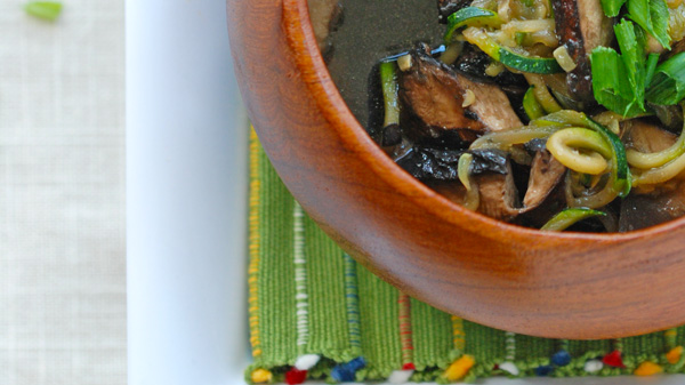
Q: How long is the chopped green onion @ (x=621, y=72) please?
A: 2.3 cm
